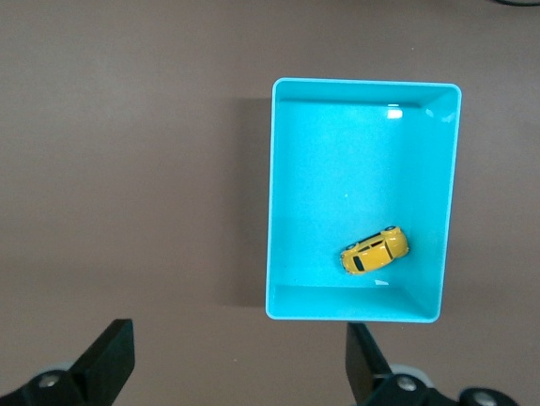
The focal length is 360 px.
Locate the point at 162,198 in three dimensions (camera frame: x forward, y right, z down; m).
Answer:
(0.577, -0.172, -0.007)

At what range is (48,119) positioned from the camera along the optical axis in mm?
557

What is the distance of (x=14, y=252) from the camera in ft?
1.925

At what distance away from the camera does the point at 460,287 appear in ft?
1.979

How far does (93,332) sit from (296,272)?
35.6cm

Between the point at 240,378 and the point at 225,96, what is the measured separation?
0.469 metres

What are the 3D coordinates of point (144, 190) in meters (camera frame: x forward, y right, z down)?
(0.575, -0.200, -0.020)

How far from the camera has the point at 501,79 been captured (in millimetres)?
556

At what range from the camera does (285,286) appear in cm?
60.1

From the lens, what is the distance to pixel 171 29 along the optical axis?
0.540 metres

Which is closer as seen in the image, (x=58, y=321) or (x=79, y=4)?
(x=79, y=4)

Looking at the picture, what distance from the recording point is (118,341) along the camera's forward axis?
13.6 cm

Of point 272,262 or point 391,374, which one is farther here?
point 272,262

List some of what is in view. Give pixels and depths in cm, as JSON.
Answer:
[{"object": "bin", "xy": [284, 207], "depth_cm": 58.3}, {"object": "car", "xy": [375, 251], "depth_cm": 54.9}]

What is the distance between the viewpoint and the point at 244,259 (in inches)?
23.33

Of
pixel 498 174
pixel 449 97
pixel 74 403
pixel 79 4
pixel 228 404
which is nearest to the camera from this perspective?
pixel 74 403

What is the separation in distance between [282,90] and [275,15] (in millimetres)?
129

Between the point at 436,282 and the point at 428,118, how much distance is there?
0.229 metres
